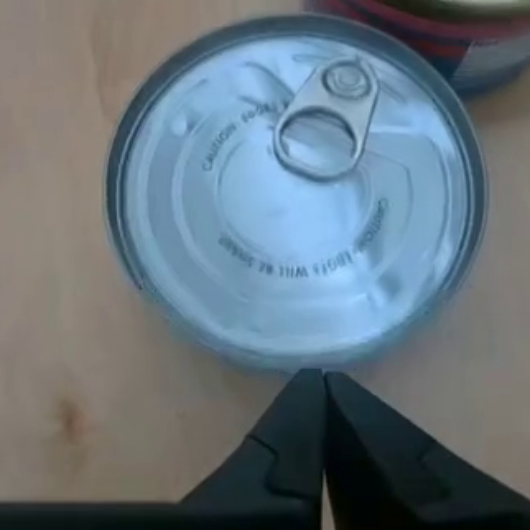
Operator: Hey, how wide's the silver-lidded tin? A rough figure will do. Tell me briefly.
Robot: About 84 mm across.
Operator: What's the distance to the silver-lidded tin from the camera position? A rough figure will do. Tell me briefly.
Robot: 123 mm from the camera.
